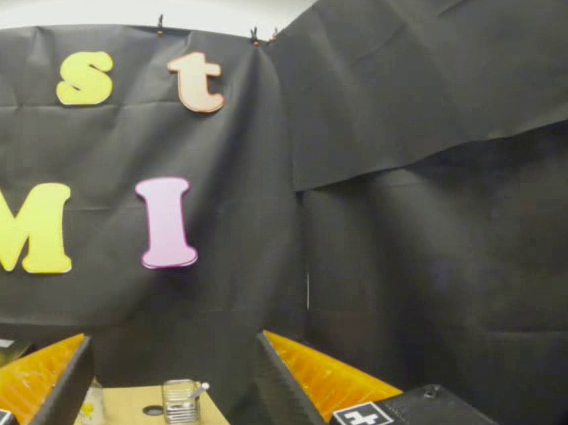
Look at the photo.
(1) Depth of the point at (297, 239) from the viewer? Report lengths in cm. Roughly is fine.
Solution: About 107 centimeters.
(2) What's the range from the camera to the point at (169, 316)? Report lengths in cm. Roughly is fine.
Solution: About 86 centimeters.
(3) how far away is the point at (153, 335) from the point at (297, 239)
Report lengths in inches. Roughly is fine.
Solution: About 22 inches.
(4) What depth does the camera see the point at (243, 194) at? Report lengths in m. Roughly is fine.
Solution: About 1.03 meters.
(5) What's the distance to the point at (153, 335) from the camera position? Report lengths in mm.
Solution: About 819 millimeters.
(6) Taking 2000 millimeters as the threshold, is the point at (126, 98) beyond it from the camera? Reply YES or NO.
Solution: NO.
